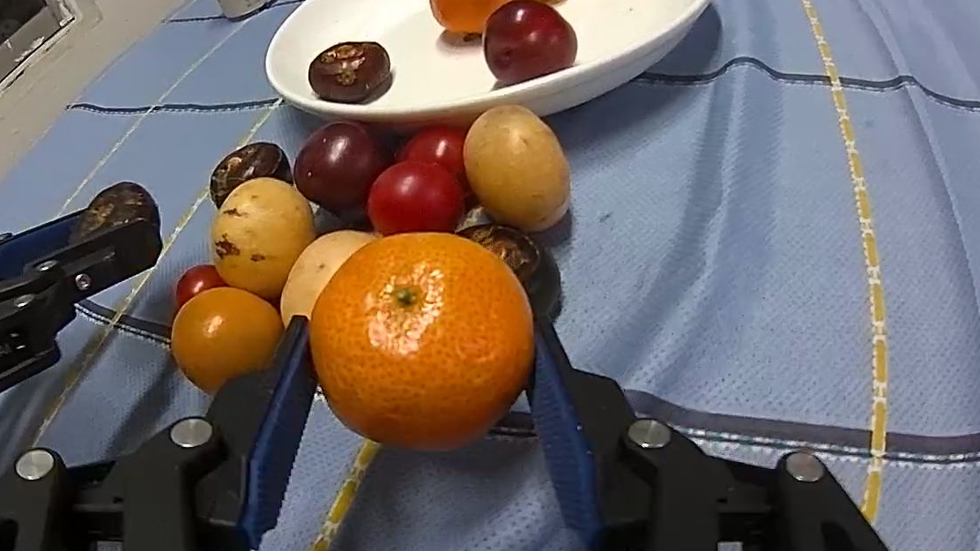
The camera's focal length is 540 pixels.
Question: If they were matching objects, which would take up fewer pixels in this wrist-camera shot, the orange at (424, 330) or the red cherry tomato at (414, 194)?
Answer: The red cherry tomato

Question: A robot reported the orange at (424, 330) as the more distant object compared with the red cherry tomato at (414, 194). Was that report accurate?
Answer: No

